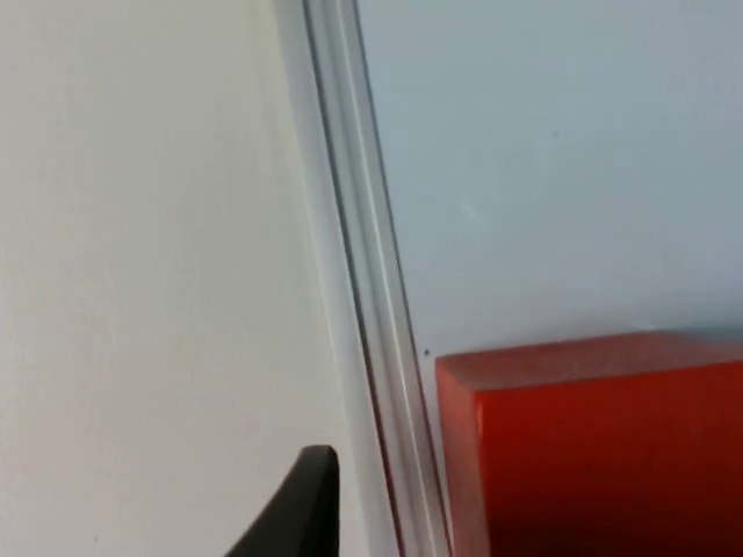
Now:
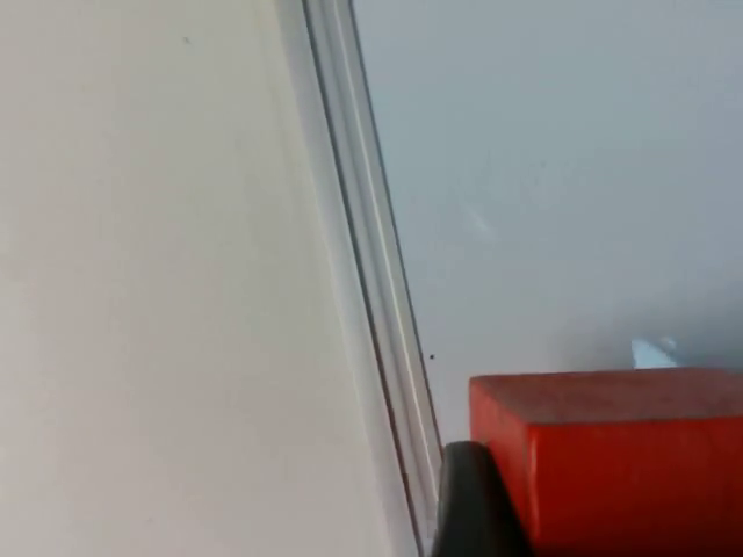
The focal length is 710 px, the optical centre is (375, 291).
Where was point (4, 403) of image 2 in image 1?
out of view
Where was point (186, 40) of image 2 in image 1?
out of view
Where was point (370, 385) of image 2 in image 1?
[360, 380]
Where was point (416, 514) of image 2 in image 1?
[402, 511]
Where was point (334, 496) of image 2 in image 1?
hidden
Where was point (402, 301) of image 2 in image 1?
[395, 295]
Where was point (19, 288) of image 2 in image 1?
out of view
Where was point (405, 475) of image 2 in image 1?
[392, 471]
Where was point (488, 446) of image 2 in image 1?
on the gripper
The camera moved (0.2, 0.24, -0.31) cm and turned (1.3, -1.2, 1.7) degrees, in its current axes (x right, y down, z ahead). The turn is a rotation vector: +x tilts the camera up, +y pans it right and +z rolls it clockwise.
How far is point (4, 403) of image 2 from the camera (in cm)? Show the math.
Same point in image 1: out of view, so can't triangulate
Depth by eye ~ 17.3 cm
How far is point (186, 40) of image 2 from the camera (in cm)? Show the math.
Same point in image 1: out of view, so can't triangulate
Depth by eye ~ 17.1 cm
